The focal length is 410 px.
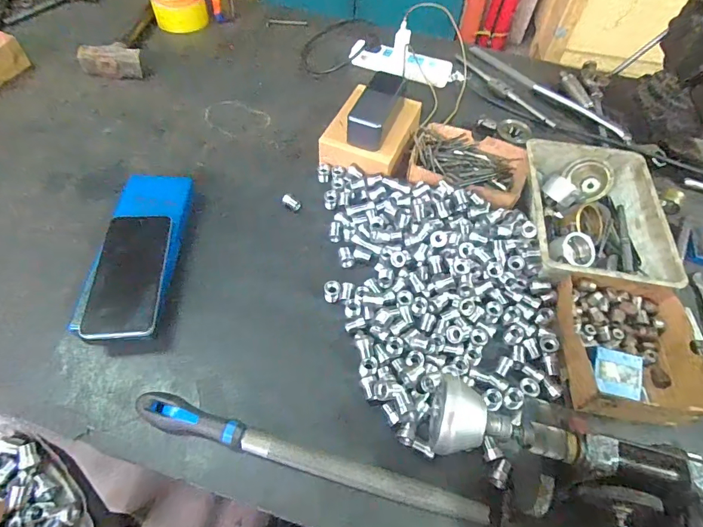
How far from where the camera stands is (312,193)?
2.070 feet

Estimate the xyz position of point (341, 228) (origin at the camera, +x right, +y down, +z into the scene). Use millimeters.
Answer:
(-14, -49, 584)

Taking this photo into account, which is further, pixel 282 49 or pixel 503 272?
pixel 282 49

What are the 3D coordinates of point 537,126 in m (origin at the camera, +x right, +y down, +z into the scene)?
(0.344, -0.253, 0.758)

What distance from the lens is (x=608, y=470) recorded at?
0.272m

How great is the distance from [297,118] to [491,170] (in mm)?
355

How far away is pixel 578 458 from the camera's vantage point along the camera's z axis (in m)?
0.276

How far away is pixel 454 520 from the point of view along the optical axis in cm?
38.8

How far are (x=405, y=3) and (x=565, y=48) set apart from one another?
0.803m

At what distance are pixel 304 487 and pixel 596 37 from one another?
2.093m

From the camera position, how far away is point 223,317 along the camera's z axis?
510 millimetres

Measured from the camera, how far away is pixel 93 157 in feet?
2.114

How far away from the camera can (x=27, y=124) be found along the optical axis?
0.683 m

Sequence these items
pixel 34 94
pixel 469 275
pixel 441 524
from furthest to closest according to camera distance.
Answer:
pixel 34 94 > pixel 469 275 > pixel 441 524

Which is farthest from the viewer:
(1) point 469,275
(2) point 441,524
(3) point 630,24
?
(3) point 630,24

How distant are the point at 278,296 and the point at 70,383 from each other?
0.241 meters

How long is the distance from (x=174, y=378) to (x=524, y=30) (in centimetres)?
237.7

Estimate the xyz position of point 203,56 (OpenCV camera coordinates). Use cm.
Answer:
(-30.3, -42.4, 83.9)

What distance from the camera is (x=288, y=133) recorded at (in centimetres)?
71.5

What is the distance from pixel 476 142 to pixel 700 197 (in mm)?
372

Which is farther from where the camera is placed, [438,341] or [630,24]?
[630,24]

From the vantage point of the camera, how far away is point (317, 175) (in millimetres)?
651
